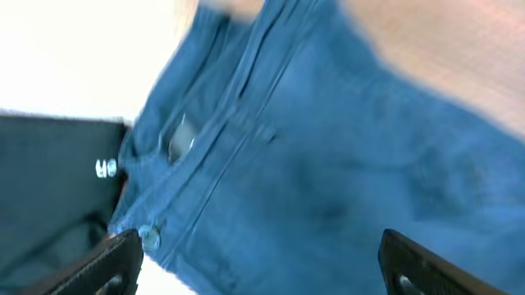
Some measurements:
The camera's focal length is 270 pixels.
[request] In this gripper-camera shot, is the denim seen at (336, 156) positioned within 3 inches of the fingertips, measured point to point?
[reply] no
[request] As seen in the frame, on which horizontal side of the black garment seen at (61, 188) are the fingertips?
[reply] right
